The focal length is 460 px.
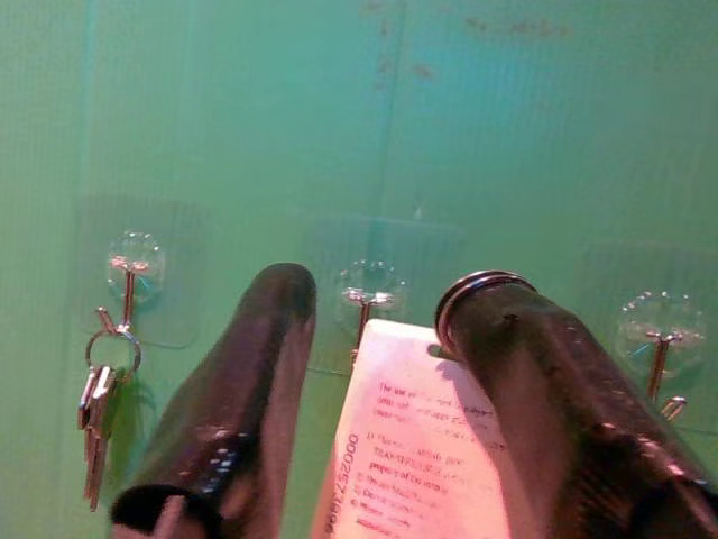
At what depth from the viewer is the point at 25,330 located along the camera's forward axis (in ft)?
0.647

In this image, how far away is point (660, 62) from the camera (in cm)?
15.0

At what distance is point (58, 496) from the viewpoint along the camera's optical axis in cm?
19.9

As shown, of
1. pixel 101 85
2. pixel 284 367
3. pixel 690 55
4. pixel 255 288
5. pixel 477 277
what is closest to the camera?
pixel 284 367

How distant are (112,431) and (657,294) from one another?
0.220 meters

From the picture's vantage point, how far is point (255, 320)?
0.236ft

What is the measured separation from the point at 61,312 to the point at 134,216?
0.054m

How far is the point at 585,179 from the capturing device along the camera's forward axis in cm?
15.6

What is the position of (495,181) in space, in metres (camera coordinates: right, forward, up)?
(0.048, 0.162, 0.029)

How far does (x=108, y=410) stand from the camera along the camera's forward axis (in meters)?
0.179

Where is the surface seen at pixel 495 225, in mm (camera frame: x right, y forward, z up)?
(48, 162, 14)

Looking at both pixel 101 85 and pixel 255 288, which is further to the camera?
pixel 101 85

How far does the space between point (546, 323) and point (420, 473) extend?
50 millimetres

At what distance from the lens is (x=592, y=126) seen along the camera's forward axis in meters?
0.155

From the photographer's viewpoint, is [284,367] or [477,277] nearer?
[284,367]

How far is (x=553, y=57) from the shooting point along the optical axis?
156mm

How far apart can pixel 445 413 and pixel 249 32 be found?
0.509ft
